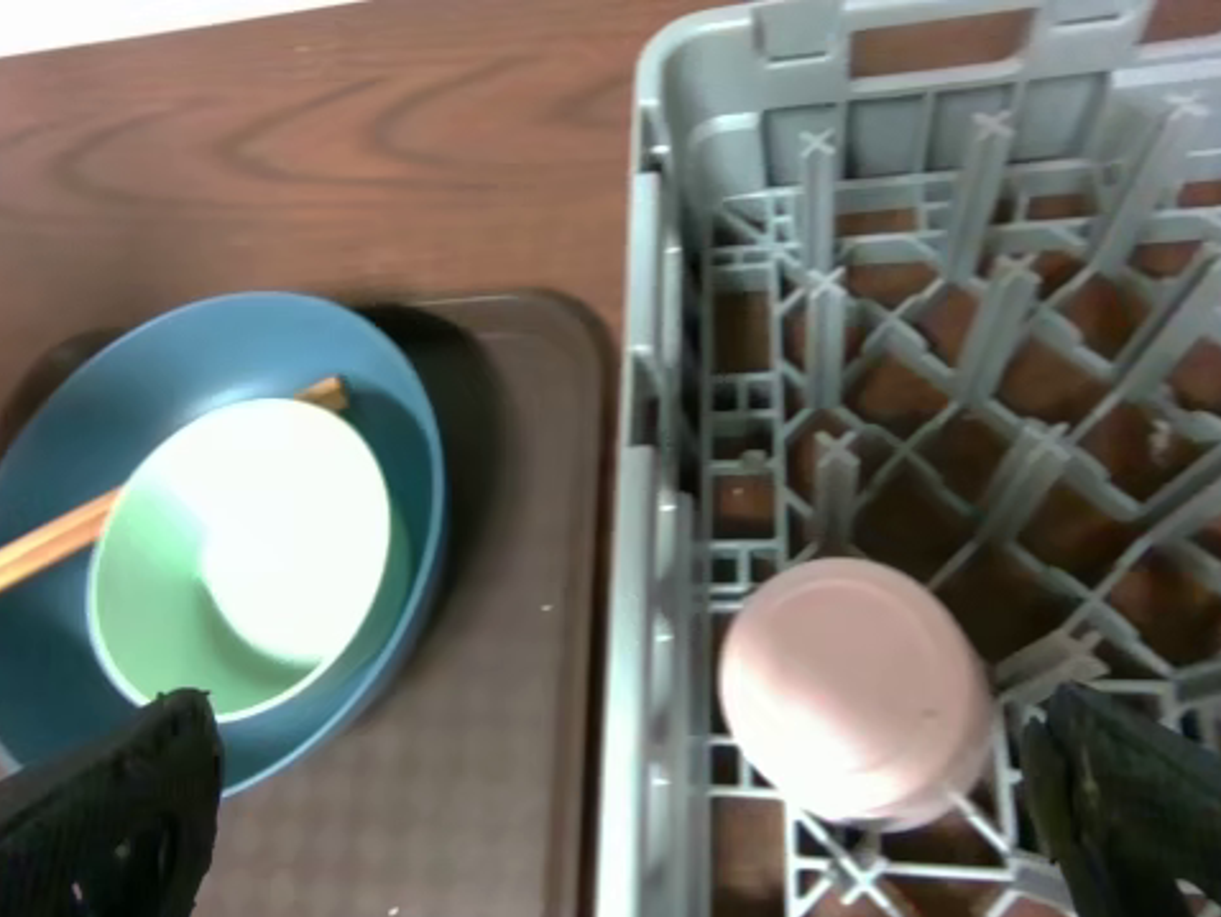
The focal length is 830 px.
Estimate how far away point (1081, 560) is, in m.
0.283
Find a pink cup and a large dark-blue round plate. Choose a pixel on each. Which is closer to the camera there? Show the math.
Pink cup: pixel (851, 685), depth ≈ 19.0 cm
Large dark-blue round plate: pixel (243, 346), depth ≈ 36.0 cm
Comparison: 19.0 < 36.0
Closer to the camera: pink cup
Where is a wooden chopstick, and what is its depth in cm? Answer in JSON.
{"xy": [67, 535], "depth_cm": 32.0}
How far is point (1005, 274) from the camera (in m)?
0.239
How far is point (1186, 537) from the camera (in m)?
0.276
